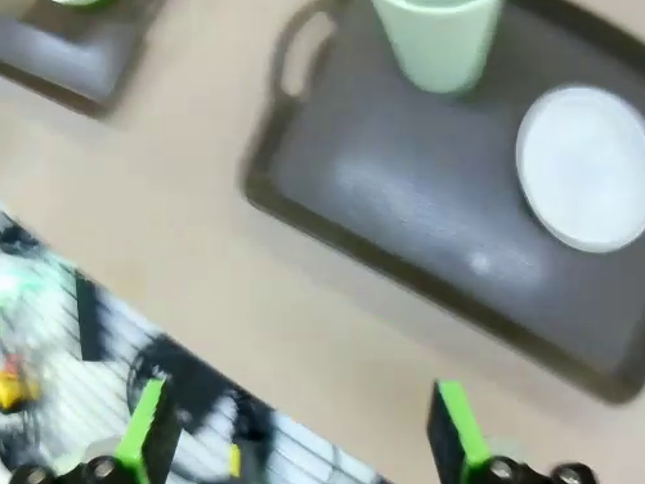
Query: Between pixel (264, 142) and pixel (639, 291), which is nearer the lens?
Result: pixel (639, 291)
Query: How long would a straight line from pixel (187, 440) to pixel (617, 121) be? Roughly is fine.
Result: about 65 cm
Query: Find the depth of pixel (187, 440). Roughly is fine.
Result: about 60 cm
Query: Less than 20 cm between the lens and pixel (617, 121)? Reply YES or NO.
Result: NO
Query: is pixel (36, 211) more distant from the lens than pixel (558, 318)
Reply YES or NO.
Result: YES
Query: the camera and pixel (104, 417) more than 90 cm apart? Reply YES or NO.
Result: NO
